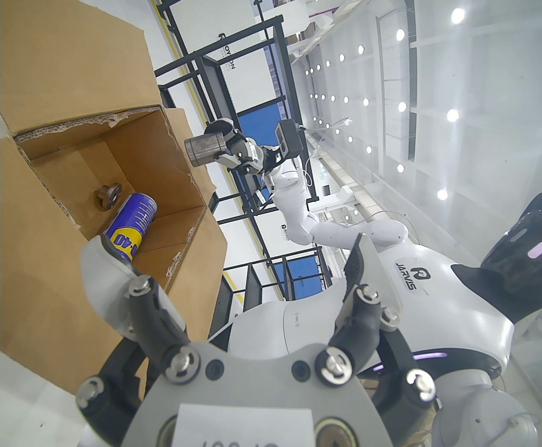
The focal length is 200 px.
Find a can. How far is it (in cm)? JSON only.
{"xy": [127, 230], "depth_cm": 35.9}
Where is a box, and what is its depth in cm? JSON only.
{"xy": [87, 121], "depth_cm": 22.1}
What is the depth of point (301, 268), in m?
3.15
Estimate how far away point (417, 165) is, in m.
4.50
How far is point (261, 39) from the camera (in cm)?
234.2
